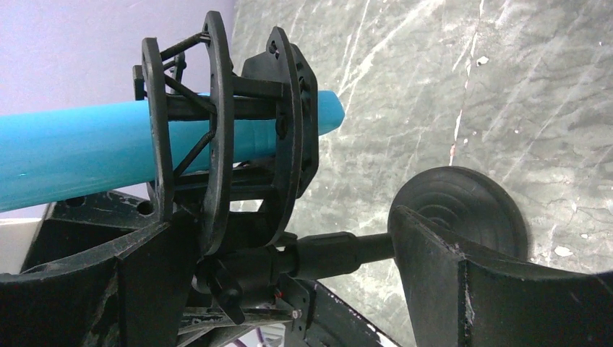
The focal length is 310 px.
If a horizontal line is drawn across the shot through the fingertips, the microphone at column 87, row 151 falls above it.
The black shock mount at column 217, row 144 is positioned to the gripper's left.
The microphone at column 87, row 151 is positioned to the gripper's left.
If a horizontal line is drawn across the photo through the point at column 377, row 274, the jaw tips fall above it.
